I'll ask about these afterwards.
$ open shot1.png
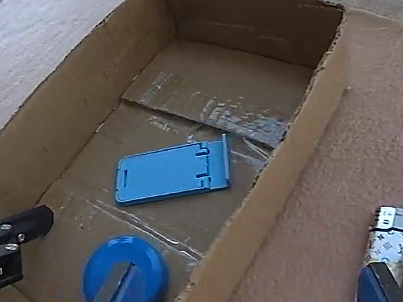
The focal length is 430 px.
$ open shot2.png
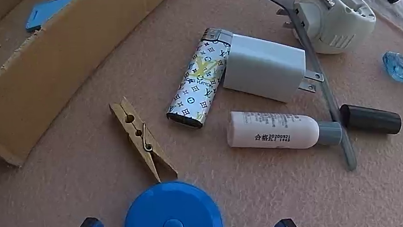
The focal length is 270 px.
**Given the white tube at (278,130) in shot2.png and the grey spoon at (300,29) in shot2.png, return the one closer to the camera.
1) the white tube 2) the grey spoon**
1

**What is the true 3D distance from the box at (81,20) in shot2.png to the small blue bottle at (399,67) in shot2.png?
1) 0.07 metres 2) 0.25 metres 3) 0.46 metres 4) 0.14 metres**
2

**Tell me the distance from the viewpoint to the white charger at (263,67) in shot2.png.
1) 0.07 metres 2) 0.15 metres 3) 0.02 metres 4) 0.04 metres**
2

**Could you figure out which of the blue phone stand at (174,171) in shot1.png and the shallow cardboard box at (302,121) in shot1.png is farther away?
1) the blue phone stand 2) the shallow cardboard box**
1

